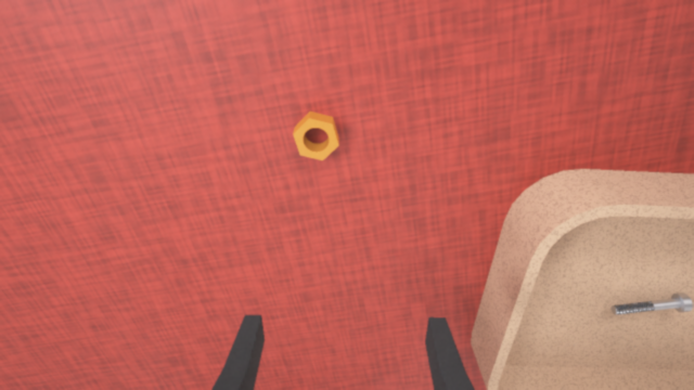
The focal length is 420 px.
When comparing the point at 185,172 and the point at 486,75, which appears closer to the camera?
the point at 486,75

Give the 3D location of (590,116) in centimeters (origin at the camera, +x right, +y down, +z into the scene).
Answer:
(11.9, -3.8, 20.5)

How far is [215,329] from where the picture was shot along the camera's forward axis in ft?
0.90

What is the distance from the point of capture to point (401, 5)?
0.18m

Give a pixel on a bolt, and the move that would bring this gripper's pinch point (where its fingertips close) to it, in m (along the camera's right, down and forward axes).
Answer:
[673, 302], offset (0.199, 0.017, 0.104)

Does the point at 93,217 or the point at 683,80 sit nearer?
the point at 683,80

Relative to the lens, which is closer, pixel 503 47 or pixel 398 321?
pixel 503 47

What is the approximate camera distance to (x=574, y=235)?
237 mm

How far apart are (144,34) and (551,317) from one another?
27.9cm

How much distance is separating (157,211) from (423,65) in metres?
0.16

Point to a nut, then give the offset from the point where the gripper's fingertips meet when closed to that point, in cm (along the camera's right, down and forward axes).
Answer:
[315,147], offset (-1.5, -7.1, 5.5)

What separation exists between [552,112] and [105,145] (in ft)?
0.72

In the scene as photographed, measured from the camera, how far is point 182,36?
0.18 metres

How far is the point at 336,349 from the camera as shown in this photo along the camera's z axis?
284 millimetres

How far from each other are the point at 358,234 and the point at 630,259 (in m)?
0.16

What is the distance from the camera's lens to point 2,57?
0.19 meters

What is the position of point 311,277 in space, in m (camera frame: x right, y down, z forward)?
(-0.021, 0.050, 0.253)

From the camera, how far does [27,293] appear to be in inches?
10.02

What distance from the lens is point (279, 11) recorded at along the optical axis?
17.9 centimetres
